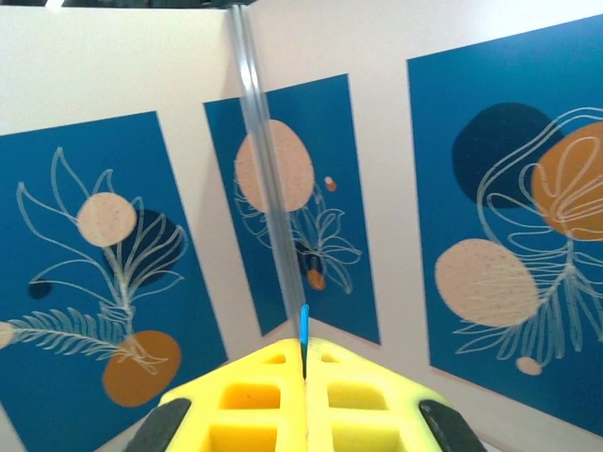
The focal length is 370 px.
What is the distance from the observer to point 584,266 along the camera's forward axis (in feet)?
1.698

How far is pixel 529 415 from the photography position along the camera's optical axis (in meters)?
0.659

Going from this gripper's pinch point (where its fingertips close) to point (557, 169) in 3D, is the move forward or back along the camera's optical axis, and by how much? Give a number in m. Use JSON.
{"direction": "forward", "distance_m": 0.408}

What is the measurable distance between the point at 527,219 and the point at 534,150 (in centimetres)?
10.5

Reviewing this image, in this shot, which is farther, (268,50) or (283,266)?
(283,266)

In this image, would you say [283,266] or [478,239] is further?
[283,266]

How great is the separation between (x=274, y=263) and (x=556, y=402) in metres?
0.661

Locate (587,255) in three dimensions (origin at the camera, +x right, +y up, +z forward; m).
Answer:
(0.401, -0.041, 0.511)

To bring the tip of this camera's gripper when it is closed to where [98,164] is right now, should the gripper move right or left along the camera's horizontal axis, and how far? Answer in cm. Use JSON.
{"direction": "left", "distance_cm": 37.4}

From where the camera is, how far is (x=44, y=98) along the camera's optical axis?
0.613 m

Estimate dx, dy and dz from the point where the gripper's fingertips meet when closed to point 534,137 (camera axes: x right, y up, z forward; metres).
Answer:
(0.324, 0.157, 0.415)

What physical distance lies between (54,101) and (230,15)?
1.367 feet

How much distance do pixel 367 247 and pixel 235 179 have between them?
13.84 inches

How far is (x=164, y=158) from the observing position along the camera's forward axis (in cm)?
76.4

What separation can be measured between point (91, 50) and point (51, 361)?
1.842 feet

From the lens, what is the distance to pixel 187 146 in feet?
2.612

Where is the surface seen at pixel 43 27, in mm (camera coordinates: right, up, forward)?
(-416, 323, 597)

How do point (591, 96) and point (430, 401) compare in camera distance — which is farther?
point (591, 96)

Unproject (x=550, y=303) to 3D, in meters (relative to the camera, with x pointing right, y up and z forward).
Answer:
(0.389, -0.120, 0.568)

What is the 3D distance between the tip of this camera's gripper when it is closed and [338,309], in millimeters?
883

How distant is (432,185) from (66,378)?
2.479ft

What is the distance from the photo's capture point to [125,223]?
0.728 metres

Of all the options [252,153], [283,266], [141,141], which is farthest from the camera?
[283,266]

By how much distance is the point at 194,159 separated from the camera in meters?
0.810

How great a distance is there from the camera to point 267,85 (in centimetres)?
85.9

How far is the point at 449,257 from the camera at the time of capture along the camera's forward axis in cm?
67.0

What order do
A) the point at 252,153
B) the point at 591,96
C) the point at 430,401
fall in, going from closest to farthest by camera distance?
the point at 430,401
the point at 591,96
the point at 252,153
